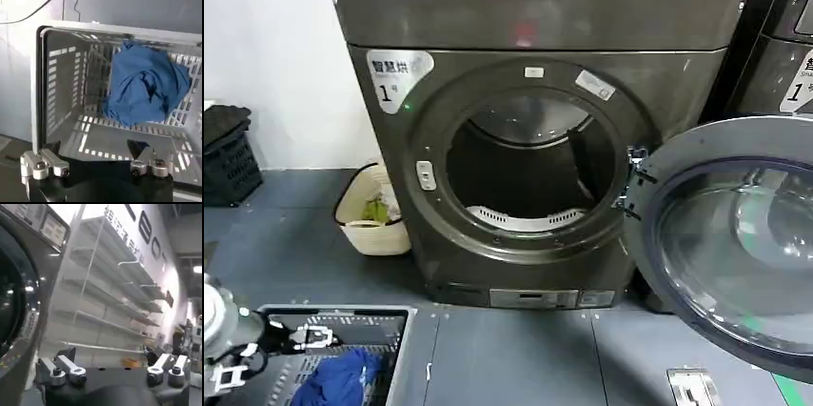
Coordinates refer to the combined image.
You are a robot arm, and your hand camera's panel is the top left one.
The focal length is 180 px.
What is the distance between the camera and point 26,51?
0.511m

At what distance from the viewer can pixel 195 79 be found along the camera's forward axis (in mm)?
484

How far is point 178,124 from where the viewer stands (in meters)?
0.526

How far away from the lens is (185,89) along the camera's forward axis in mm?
471

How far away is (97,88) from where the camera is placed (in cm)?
52.0
